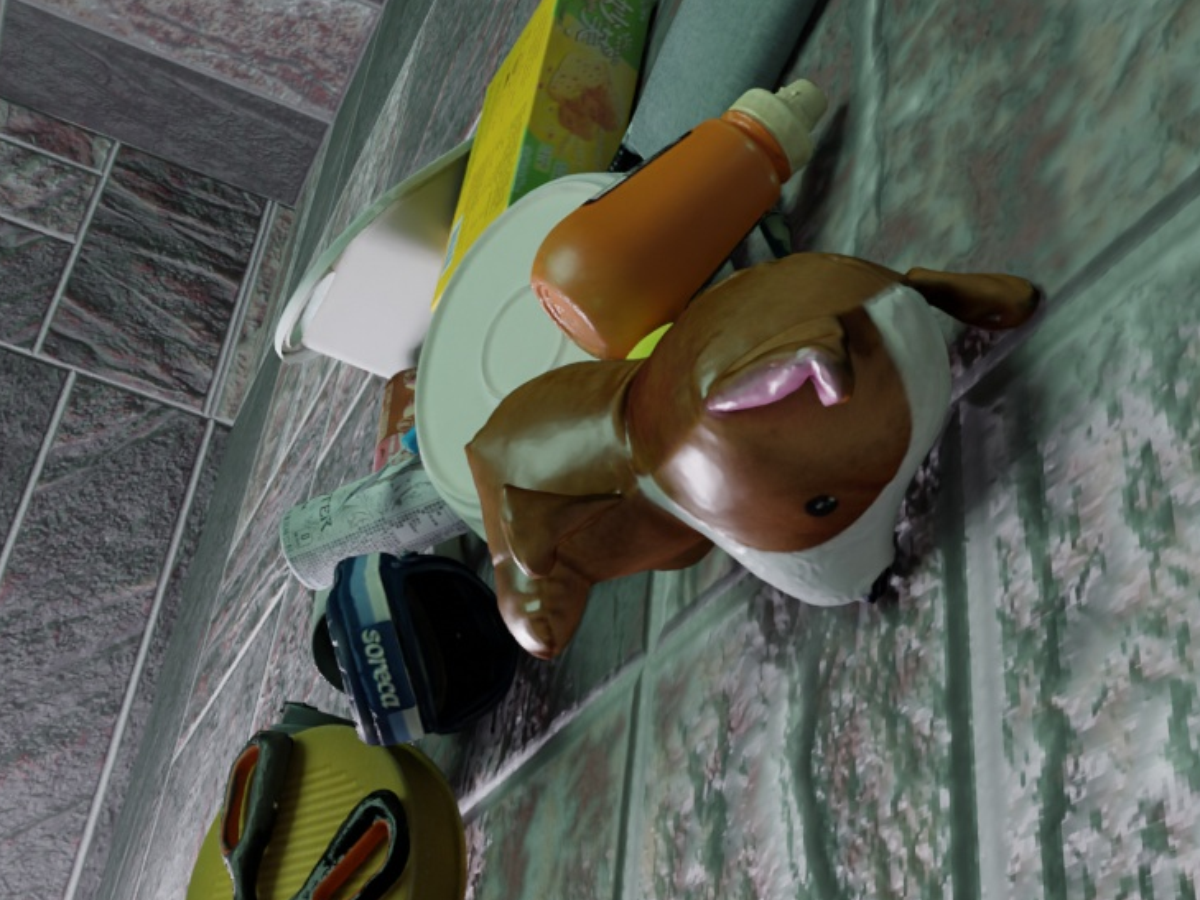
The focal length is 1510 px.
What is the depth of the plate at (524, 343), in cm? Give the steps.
Edge pixels: (619, 174), (426, 478)
Real size ≈ 18.0 cm
Size in the image = √((619 − 426)² + (478 − 174)²) = 360 px
Distance = focal length × real size ÷ size in the image = 1510 × 18.0 ÷ 360 = 75.5 cm
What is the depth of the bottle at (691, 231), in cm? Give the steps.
Edge pixels: (550, 318), (827, 97)
Real size ≈ 15.3 cm
Size in the image = √((827 − 550)² + (318 − 97)²) = 354 px
Distance = focal length × real size ÷ size in the image = 1510 × 15.3 ÷ 354 = 65.3 cm
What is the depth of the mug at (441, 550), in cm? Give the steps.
Edge pixels: (463, 536), (324, 679)
Real size ≈ 13.7 cm
Size in the image = √((463 − 324)² + (679 − 536)²) = 199 px
Distance = focal length × real size ÷ size in the image = 1510 × 13.7 ÷ 199 = 104.0 cm
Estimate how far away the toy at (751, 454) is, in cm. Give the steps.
Edge pixels: (487, 422), (1027, 320)
Real size ≈ 18.4 cm
Size in the image = √((1027 − 487)² + (422 − 320)²) = 550 px
Distance = focal length × real size ÷ size in the image = 1510 × 18.4 ÷ 550 = 50.5 cm
